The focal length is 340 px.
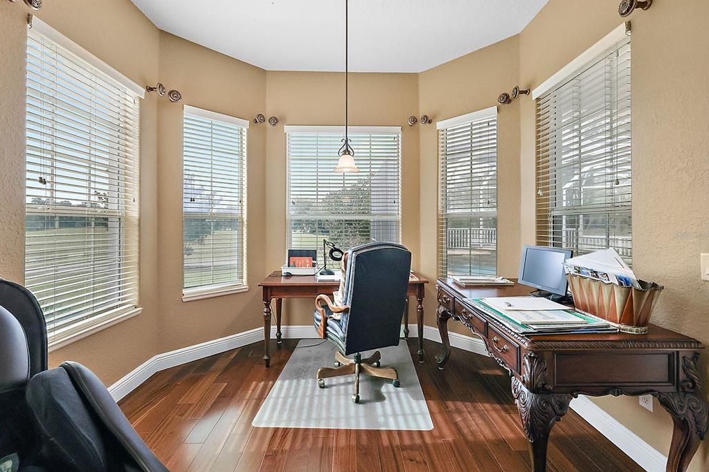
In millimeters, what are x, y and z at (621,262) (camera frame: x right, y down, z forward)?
(1172, 118, 1477)

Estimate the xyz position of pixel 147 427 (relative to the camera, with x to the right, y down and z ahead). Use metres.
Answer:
(-1.24, 1.15, 2.04)

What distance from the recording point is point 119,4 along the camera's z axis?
7.88 ft

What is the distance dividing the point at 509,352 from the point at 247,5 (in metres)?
2.92

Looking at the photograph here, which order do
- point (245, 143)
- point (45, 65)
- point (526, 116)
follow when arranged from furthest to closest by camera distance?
point (245, 143), point (526, 116), point (45, 65)

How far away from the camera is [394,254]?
7.72ft

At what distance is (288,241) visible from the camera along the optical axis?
365cm

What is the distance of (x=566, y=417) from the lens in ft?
6.96

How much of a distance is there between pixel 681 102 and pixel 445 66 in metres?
2.29

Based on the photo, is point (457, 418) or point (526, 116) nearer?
point (457, 418)

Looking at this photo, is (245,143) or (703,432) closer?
(703,432)

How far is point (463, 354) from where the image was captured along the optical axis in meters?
3.17

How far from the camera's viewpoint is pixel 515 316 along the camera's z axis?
1.56 metres

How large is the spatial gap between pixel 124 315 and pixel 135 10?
2.30 m

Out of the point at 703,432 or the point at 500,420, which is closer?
the point at 703,432

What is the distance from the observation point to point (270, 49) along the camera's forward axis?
10.4ft

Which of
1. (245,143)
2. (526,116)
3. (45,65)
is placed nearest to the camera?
(45,65)

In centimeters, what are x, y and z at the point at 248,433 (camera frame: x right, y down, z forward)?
(-62, 115, 197)

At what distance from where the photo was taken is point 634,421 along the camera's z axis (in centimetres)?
175

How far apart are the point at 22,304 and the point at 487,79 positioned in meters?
3.53

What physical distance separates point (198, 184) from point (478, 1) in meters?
2.76

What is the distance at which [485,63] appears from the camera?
10.3ft

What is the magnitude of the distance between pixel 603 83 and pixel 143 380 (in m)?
3.78
